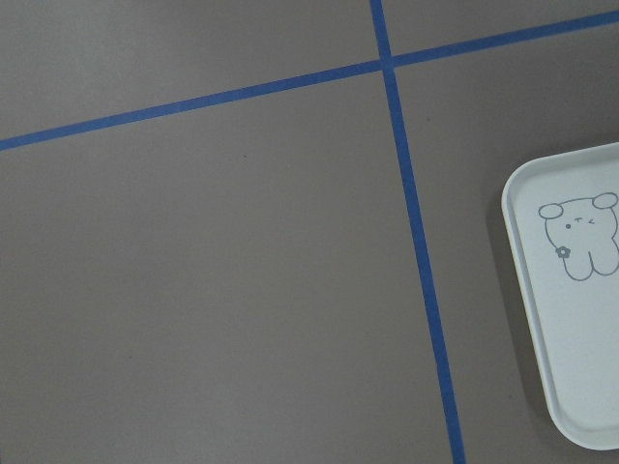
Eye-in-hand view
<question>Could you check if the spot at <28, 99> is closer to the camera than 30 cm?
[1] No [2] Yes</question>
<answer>1</answer>
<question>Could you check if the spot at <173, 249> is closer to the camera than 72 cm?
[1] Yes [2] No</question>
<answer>1</answer>
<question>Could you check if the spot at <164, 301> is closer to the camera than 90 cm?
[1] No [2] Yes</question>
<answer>2</answer>
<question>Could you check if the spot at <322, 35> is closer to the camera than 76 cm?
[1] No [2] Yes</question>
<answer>2</answer>
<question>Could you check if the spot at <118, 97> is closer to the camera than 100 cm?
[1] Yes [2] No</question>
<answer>1</answer>
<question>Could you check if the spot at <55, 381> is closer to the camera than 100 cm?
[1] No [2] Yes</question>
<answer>2</answer>
